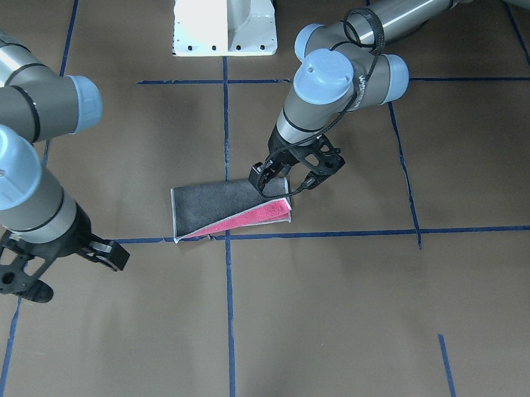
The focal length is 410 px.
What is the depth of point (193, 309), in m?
0.774
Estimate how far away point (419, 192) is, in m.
0.894
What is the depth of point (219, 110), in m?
0.960
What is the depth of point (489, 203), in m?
0.889
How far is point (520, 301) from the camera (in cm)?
81.0
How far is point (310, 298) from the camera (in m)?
0.790
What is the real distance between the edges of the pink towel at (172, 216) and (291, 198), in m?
0.252
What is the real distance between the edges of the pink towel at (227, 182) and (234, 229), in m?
0.108
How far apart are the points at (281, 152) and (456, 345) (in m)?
0.495
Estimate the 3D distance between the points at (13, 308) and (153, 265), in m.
0.264
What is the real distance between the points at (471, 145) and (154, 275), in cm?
77.3
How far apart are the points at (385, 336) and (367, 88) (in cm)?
46.5
